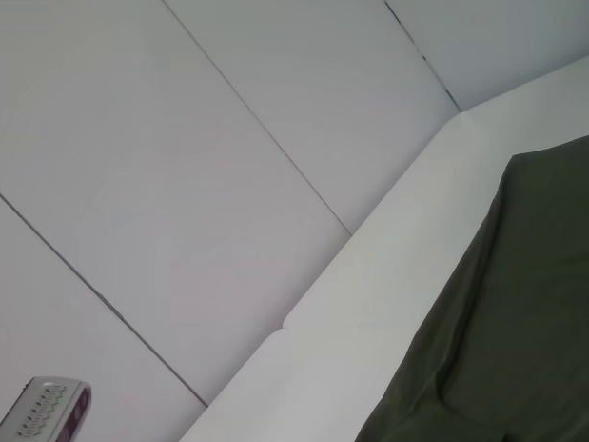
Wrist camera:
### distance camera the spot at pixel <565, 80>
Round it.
36 in.

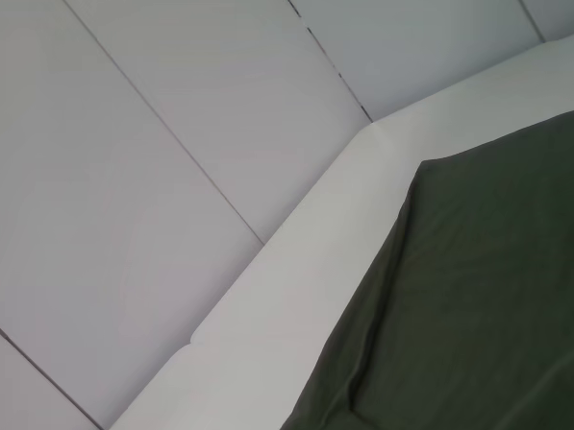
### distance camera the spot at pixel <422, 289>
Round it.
22 in.

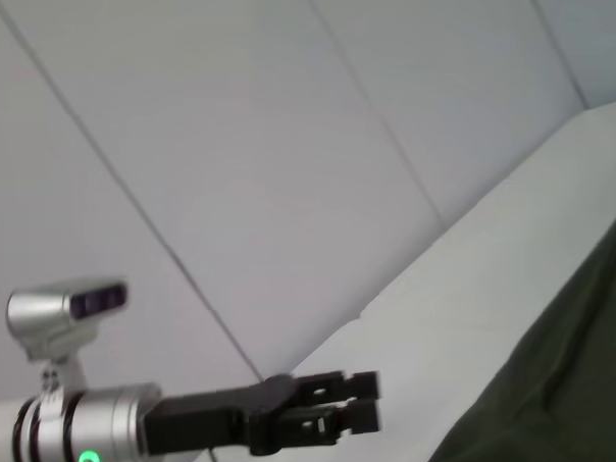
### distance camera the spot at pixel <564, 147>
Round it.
40 in.

